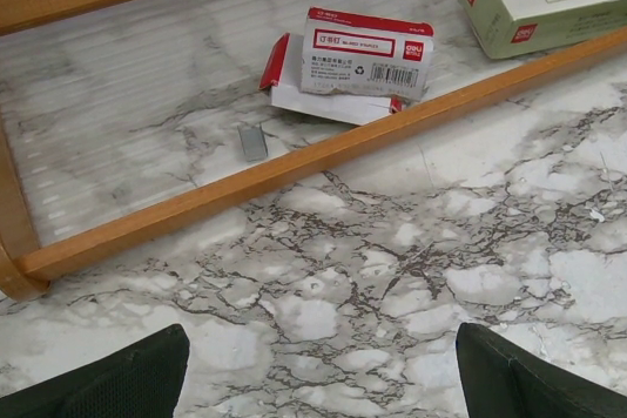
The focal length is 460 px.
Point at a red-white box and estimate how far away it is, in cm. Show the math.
Position in the image: (364, 54)
Opposite edges: (302, 48), (429, 67)
Size in pixels = sqrt((429 - 302)**2 + (67 - 48)**2) = 128 px
Real size ~ 6.8 cm
Depth = focal length * real size / size in pixels = 460 * 6.8 / 128 = 24.4 cm
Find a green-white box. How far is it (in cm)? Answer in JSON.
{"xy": [552, 13], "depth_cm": 26.5}
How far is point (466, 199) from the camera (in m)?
0.260
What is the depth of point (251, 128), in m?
0.260
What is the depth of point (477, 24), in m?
0.289
